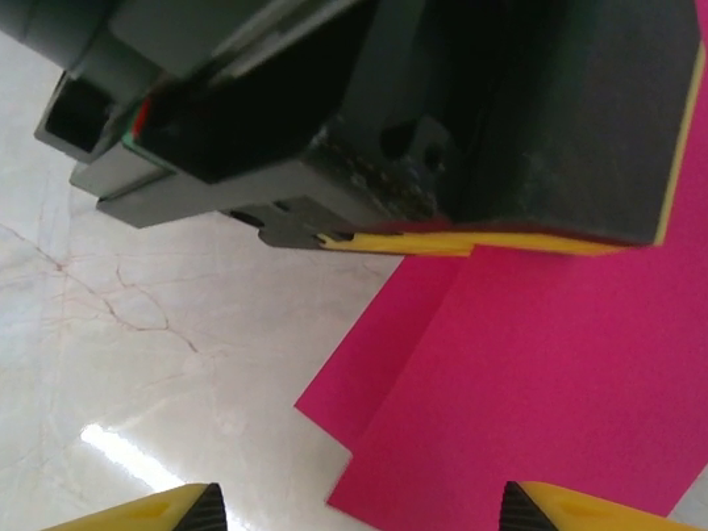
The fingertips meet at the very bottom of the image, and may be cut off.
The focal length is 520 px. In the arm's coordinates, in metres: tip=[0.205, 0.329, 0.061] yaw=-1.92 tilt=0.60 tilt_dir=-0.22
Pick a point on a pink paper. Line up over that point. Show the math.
Pink paper: pixel (341, 398)
Going straight down, the gripper lands at: (378, 465)
Offset right in the image ≈ -0.010 m
Offset up in the image ≈ 0.019 m
Image right, in the arm's axes = (cos(yaw), sin(yaw)) = (cos(-1.92), sin(-1.92)) = (-0.342, -0.940)
Image up, in the arm's axes = (-sin(yaw), cos(yaw)) = (0.940, -0.342)
Move = offset right · image right + offset up · image up = -0.010 · (-0.342, -0.940) + 0.019 · (0.940, -0.342) = (0.021, 0.003) m
New position = tip + move = (0.205, 0.329) + (0.021, 0.003) = (0.226, 0.332) m
Length of the move = √(0.021² + 0.003²) = 0.021 m
Already lined up (within 0.02 m)? 0.021 ≥ 0.02, so no
